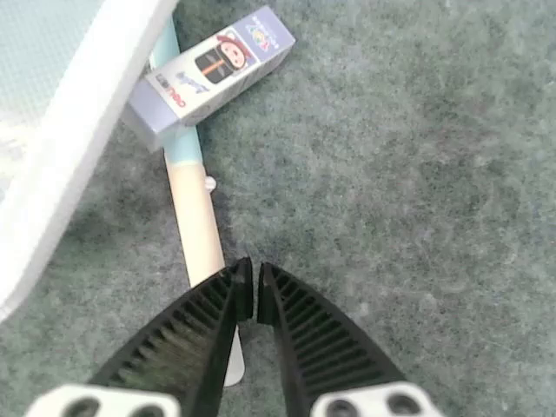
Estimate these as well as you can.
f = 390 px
| est. length of the small printed box at 189,87 | 61 mm |
